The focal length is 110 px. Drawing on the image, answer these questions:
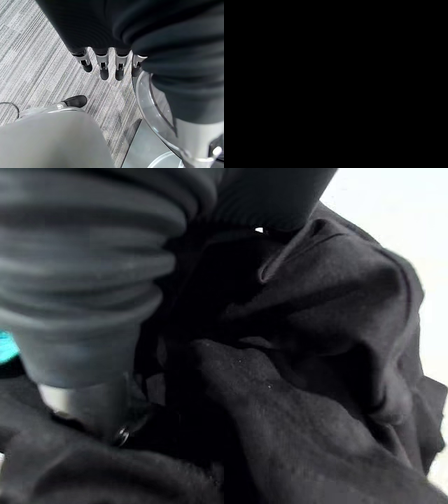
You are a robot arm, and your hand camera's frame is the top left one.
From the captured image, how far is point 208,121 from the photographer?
5.7cm

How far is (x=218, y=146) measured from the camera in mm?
62

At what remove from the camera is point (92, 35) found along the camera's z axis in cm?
7.5

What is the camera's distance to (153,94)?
12.88 inches

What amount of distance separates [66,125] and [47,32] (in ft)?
1.831

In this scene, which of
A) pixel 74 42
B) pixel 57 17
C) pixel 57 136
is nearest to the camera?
pixel 57 17

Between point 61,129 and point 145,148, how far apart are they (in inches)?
18.28

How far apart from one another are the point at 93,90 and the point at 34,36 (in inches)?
15.20

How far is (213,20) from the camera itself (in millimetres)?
39

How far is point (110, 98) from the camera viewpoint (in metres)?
0.645

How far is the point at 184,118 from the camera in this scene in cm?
6.5

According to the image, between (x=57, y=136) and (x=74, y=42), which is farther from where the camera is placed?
(x=57, y=136)

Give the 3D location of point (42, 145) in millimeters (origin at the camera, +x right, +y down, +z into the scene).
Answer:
(-99, 76, 151)

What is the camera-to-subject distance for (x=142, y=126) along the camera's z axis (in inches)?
23.92

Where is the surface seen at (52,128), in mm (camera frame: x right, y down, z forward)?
(-102, 63, 180)

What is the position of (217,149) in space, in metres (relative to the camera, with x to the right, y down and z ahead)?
(0.059, 0.034, 0.062)

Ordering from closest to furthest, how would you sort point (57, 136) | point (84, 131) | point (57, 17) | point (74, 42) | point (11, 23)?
point (57, 17), point (74, 42), point (57, 136), point (84, 131), point (11, 23)

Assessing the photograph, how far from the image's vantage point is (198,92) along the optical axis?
5.3 centimetres

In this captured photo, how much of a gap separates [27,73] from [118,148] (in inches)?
24.69

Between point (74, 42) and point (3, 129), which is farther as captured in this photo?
point (3, 129)

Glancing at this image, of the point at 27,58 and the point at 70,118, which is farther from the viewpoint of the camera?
the point at 27,58

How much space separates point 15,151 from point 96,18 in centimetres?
18.3
